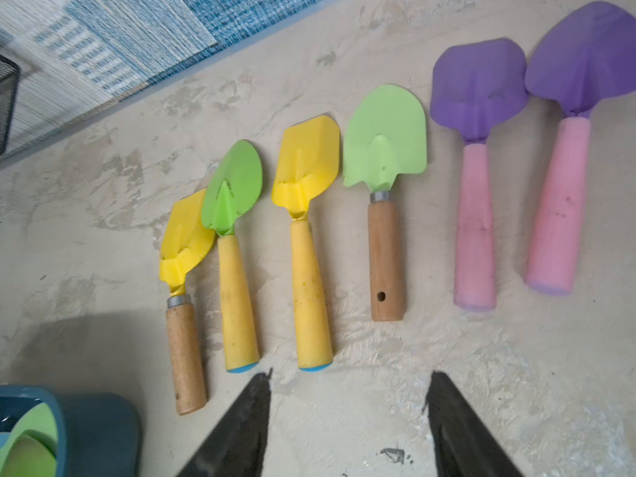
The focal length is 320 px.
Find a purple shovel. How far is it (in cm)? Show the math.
Pixel: (481, 95)
Opposite edges: (462, 308), (484, 41)
Apparent span = sqrt((484 - 462)**2 + (308 - 41)**2) = 268 px
Actual span ~ 19.6 cm
Depth = focal length * actual span / apparent span = 320 * 19.6 / 268 = 23.4 cm
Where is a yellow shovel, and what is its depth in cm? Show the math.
Pixel: (309, 147)
Opposite edges: (299, 366), (307, 120)
Apparent span = sqrt((307 - 299)**2 + (366 - 120)**2) = 246 px
Actual span ~ 19.5 cm
Depth = focal length * actual span / apparent span = 320 * 19.5 / 246 = 25.4 cm
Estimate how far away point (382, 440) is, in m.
0.210
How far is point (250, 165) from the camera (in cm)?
30.1
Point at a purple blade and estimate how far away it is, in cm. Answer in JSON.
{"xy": [593, 58], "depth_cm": 20.3}
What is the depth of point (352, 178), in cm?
26.1
